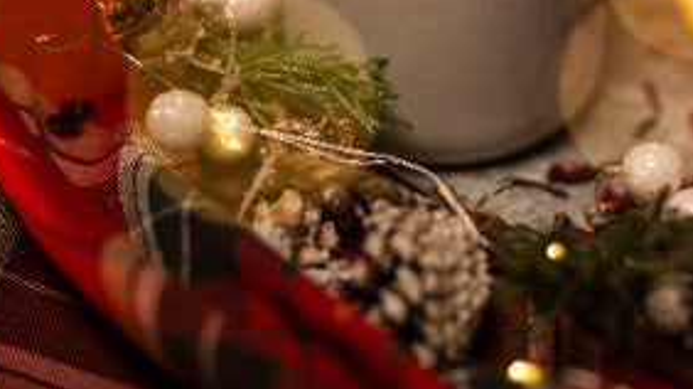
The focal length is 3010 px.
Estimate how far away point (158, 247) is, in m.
0.641
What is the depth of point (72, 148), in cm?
68.4
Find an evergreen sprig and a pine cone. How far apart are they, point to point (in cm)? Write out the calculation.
Evergreen sprig: at (251, 62), depth ≈ 68.0 cm
Pine cone: at (389, 264), depth ≈ 62.5 cm
Gap in the image plane ≈ 4.8 cm
Depth gap = 68.0 - 62.5 = 5.5 cm
Straight-line distance = √(gap in the image plane² + depth gap²) = √(4.8² + 5.5²) = 7.3 cm
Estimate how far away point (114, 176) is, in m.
0.668
